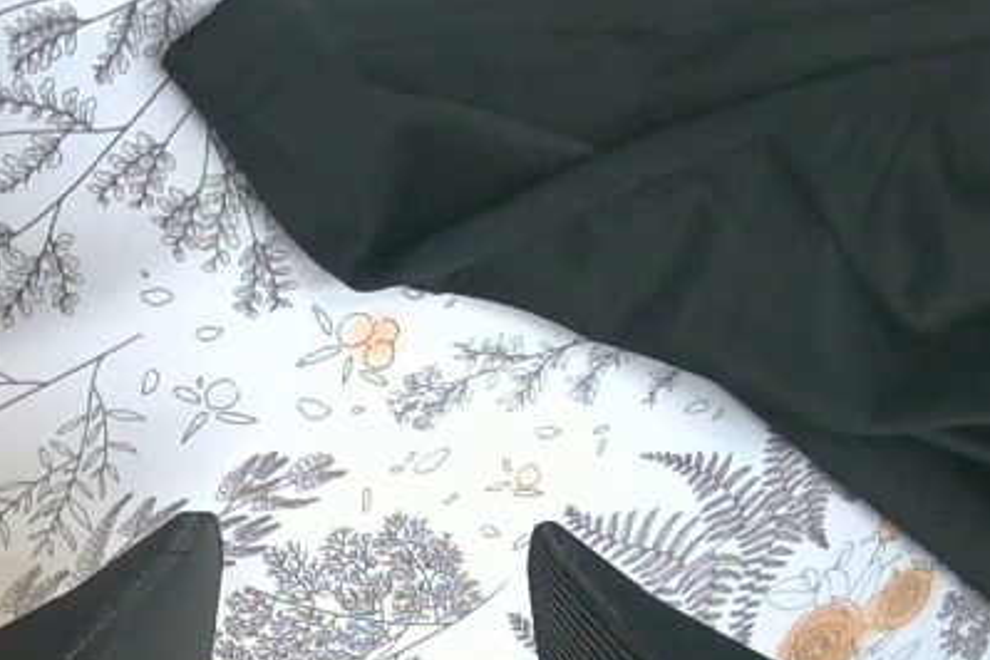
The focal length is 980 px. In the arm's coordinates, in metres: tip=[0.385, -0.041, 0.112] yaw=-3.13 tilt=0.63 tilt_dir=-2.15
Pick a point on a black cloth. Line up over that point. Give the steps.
Black cloth: at (854, 174)
Spot straight below the gripper: (218, 358)
Offset right in the picture ≈ 0.188 m
Offset up in the picture ≈ 0.037 m
Picture right, in the arm's axes = (cos(yaw), sin(yaw)) = (cos(-3.13), sin(-3.13)) = (-1.000, -0.012)
Picture up, in the arm's axes = (-sin(yaw), cos(yaw)) = (0.012, -1.000)
Move = offset right × picture right + offset up × picture up = 0.188 × (-1.000, -0.012) + 0.037 × (0.012, -1.000) = (-0.188, -0.039) m
Goal = tip + move = (0.385, -0.041) + (-0.188, -0.039) = (0.197, -0.080) m
Distance to move = √((-0.188)² + (-0.039)²) = 0.192 m
Lined up before the move (within 0.02 m)? 0.192 ≥ 0.02, so no
